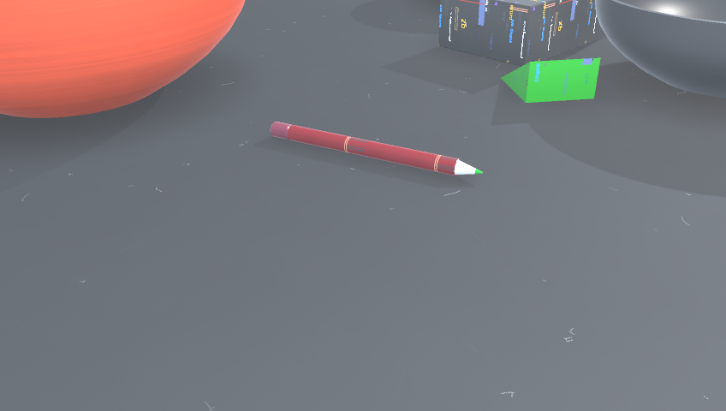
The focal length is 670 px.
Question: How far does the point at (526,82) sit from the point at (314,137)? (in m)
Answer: 0.141

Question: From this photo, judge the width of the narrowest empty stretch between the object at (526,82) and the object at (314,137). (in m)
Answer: 0.108

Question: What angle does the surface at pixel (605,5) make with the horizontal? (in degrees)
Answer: 86

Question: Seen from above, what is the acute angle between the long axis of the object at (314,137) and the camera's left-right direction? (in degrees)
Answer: 29

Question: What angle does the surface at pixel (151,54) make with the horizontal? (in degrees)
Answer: 55

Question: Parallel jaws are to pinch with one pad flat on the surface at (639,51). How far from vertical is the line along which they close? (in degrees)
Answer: 52

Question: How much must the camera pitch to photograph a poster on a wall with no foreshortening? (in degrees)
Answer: 29

